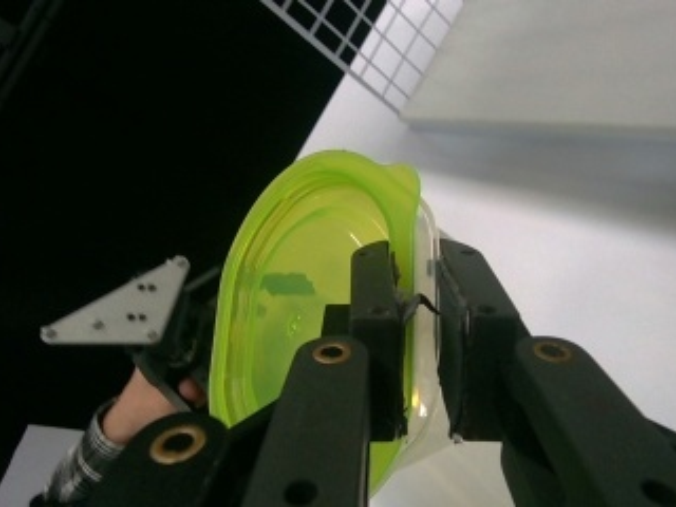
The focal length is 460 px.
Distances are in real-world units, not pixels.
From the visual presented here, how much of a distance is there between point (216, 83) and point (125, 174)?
30.0 centimetres

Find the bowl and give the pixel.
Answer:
(296, 286)

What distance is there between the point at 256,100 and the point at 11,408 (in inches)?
37.90

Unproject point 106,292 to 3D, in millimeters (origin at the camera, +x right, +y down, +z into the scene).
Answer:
(-564, 96, 1170)

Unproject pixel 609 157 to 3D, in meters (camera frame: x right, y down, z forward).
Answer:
(0.142, -0.050, 0.229)

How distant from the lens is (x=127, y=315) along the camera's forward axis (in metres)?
0.30

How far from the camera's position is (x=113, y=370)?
1.25 metres

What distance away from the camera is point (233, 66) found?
3.663 feet

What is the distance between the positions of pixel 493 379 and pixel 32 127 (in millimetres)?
1167

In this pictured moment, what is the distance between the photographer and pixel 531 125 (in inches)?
10.54

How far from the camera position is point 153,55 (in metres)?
1.04

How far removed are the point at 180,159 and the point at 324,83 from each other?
1.370 ft

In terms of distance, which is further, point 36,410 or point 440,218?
point 36,410

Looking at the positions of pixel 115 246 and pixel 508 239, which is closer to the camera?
pixel 508 239

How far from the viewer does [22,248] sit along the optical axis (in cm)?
106.5

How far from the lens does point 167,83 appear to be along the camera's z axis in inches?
42.26

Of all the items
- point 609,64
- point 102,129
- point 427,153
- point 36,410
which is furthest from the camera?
point 36,410

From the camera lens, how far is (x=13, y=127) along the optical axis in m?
0.99
